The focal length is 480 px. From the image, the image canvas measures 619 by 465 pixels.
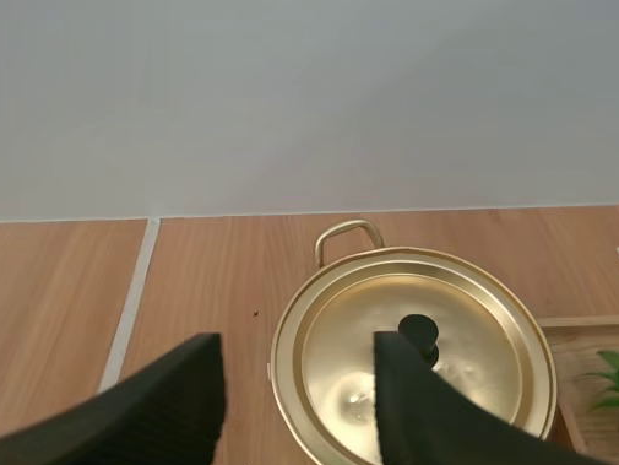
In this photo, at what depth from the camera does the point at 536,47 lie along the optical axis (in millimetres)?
350

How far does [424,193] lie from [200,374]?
1.280 ft

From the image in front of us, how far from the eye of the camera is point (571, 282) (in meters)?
0.408

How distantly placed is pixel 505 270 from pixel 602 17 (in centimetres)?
21.5

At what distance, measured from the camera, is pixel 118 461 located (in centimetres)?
7.2

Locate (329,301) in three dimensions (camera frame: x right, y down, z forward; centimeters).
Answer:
(1.4, 4.6, 32.3)

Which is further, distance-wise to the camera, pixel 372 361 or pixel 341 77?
pixel 341 77

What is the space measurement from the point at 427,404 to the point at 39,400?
0.366 m

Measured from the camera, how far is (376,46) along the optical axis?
0.352 m

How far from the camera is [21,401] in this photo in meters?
0.359

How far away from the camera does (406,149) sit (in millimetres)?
422

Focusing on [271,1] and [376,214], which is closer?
[271,1]

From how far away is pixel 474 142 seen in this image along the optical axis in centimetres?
41.7

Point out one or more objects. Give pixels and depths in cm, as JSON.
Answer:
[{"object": "black knob", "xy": [417, 331], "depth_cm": 26.7}, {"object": "lid", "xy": [476, 334], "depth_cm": 29.7}]

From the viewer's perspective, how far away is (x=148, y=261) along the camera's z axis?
0.446 meters

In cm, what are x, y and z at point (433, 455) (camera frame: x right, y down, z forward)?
(1.6, 2.8, 6.0)

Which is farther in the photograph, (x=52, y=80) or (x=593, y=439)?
(x=52, y=80)

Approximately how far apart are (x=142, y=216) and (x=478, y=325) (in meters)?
0.336
